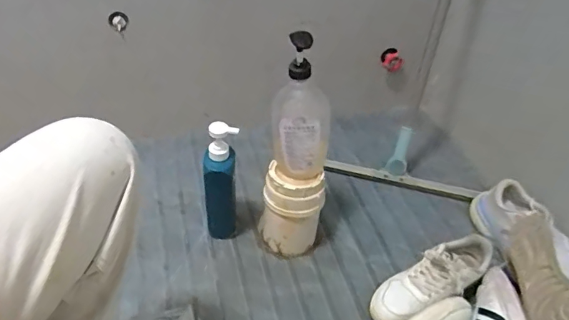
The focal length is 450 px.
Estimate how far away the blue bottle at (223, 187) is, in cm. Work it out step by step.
Endpoints: (221, 121), (217, 239)
Physical size ≈ 22.4 cm
Apparent size = √((221 - 217)² + (239 - 121)²) = 118 px
Distance from the camera = focal length · physical size / apparent size = 450 · 22.4 / 118 = 85.4 cm
